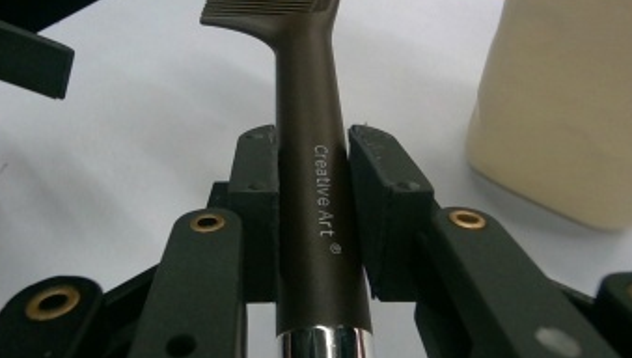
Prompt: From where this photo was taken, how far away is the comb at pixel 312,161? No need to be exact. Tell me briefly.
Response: About 0.09 m from the camera.

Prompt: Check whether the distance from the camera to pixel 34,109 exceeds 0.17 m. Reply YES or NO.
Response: YES

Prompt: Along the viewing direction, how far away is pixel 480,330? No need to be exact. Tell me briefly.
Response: 0.06 m, roughly.

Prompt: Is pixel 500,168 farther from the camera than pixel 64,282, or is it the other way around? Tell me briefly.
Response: Looks like pixel 500,168.

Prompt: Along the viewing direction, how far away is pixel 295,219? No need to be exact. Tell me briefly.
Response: 0.09 m.

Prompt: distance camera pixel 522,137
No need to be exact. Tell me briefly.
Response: It's roughly 0.18 m from the lens.

